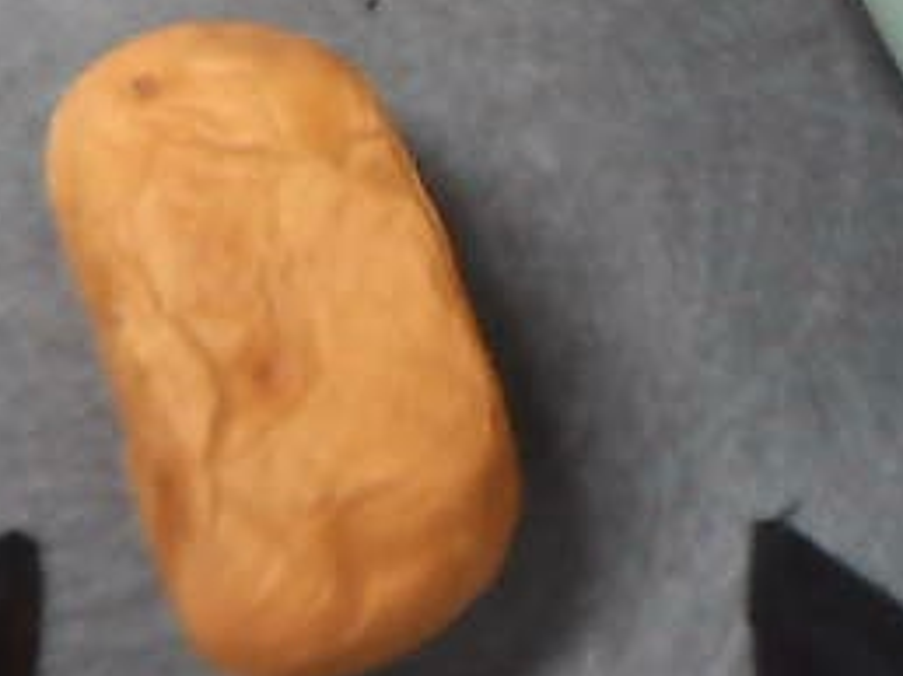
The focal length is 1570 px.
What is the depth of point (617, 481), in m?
0.231
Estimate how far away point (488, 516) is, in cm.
18.9
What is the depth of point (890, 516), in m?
0.230
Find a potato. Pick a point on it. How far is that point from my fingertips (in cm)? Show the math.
Where the fingertips would meet: pixel (404, 581), depth ≈ 12.3 cm
Potato: pixel (320, 460), depth ≈ 18.3 cm
Ahead = object depth − fingertip depth = 18.3 − 12.3 = 6.0 cm
Right of the fingertips ≈ -0.9 cm
Down from the fingertips ≈ 0.0 cm
Total distance = √(ahead² + right² + down²) = √(6.0² + (-0.9)² + 0.0²) = 6.1 cm
